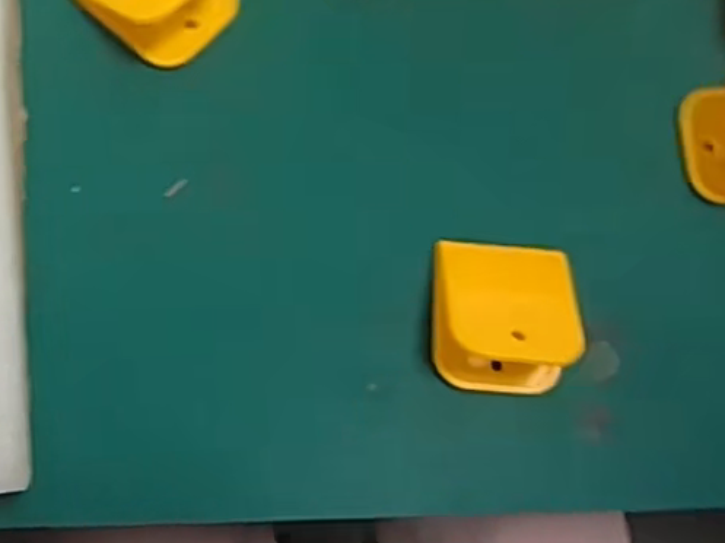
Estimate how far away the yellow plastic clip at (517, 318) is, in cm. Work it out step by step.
Edge pixels: (507, 245), (507, 394)
True span ≈ 5.5 cm
Apparent span = 394 - 245 = 149 px
Focal length ≈ 920 px
Distance = focal length * true span / apparent span = 920 * 5.5 / 149 = 34.0 cm
